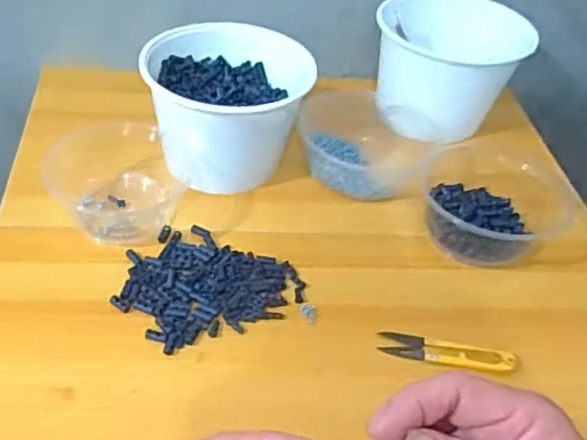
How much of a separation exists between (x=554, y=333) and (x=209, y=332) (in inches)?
11.03

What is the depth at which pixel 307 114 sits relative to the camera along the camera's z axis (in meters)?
0.712

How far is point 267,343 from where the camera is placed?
52.1 centimetres

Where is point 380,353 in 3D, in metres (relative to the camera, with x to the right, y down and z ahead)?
(0.066, 0.107, 0.528)

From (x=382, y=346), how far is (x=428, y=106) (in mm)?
294

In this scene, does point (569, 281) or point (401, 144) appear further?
point (401, 144)

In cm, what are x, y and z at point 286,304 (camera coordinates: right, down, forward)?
(-0.8, 7.2, 55.2)

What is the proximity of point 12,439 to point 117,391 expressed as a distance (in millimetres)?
82

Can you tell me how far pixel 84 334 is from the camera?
0.494 meters

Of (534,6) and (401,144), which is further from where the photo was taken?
(534,6)

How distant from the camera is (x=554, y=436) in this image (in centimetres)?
26.2

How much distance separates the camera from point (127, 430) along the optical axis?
0.451 metres

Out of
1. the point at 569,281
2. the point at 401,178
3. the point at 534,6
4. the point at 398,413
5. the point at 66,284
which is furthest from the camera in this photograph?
the point at 534,6

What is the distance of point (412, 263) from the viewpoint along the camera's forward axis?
61.5 centimetres

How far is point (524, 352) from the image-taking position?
21.64 inches

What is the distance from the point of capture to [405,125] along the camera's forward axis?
73.8cm

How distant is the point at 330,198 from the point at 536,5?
0.345 metres

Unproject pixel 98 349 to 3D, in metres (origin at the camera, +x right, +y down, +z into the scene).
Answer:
(-0.152, 0.101, 0.487)

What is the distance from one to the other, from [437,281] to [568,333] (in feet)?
0.356

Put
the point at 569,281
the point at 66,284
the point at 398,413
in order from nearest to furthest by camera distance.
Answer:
the point at 398,413
the point at 66,284
the point at 569,281

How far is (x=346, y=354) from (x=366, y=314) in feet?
0.155

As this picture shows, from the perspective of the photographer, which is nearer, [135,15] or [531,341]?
[531,341]

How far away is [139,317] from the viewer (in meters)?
0.513
